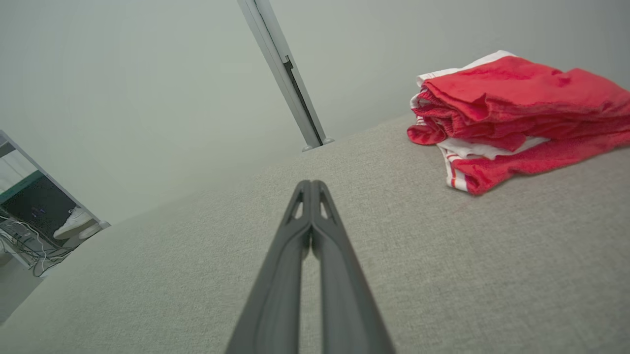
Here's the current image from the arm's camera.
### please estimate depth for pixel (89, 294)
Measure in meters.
Roughly 0.340 metres from the viewpoint.

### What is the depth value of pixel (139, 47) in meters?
0.628 metres from the camera.

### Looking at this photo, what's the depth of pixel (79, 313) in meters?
Maybe 0.310 metres.

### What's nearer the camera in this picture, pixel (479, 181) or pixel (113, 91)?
That's pixel (479, 181).

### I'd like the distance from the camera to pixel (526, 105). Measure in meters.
Approximately 0.190 metres.

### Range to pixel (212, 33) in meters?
About 0.602 metres from the camera.

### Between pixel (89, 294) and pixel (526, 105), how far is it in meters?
I get 0.578 metres.

